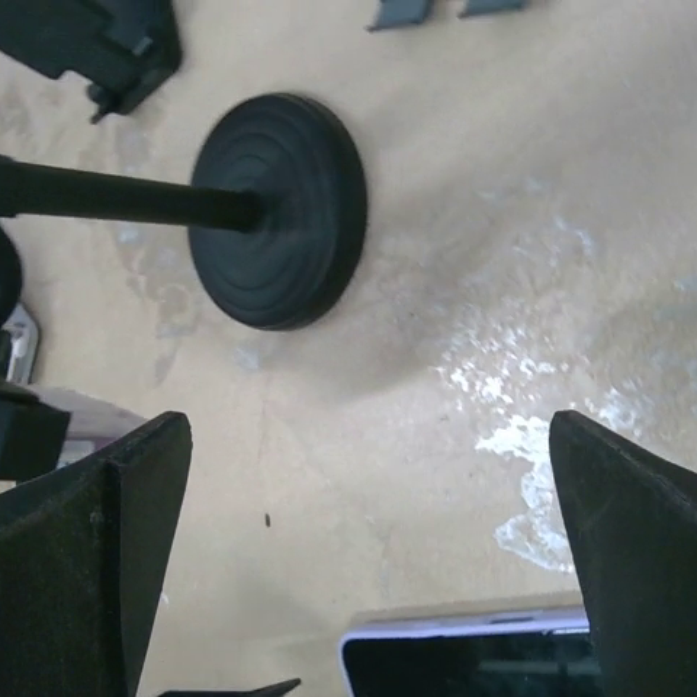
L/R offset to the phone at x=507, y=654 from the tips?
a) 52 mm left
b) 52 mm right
b)
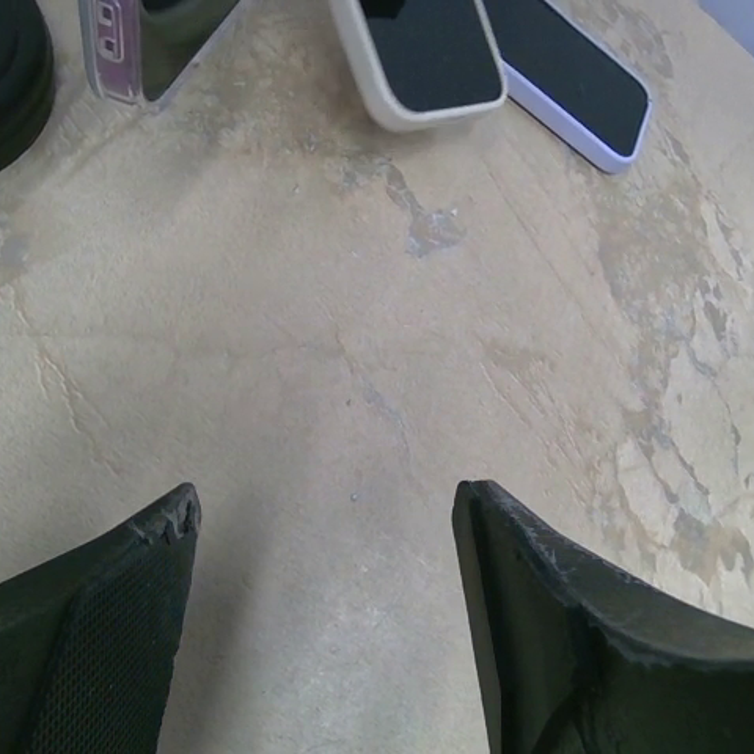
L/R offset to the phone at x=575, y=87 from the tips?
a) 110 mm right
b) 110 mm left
a)
